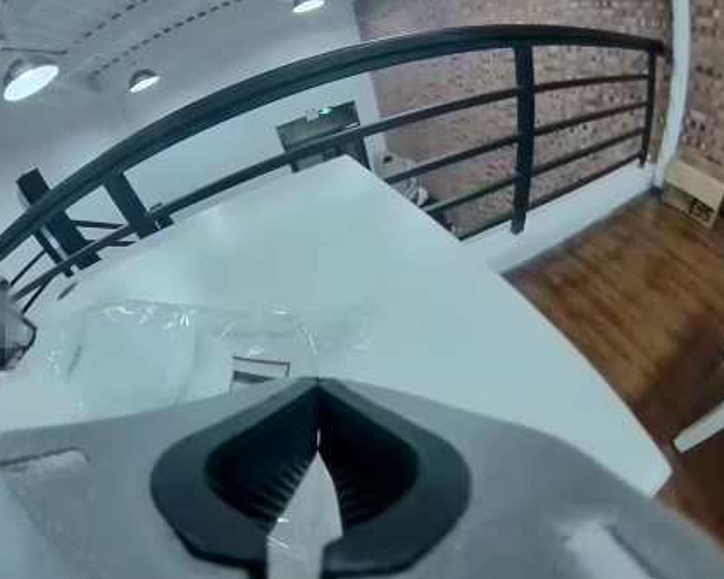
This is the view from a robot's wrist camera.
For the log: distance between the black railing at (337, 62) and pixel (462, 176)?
12.6 feet
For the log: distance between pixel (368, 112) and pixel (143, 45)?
16.0 feet
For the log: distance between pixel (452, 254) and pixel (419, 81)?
15.3 feet
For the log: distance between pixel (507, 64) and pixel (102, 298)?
11.5 feet
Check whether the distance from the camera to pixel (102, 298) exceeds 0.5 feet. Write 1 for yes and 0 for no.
1
